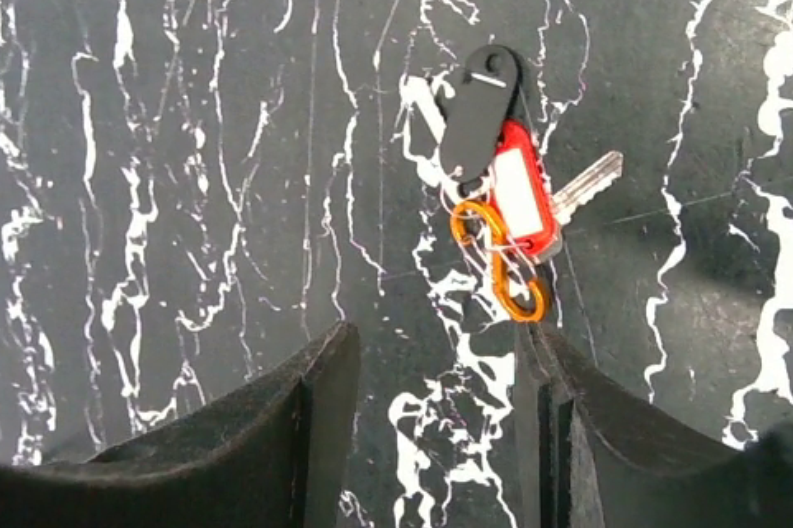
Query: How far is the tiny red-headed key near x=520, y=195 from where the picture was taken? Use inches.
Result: It's roughly 9 inches from the lens.
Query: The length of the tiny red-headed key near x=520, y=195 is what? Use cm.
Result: 4 centimetres.
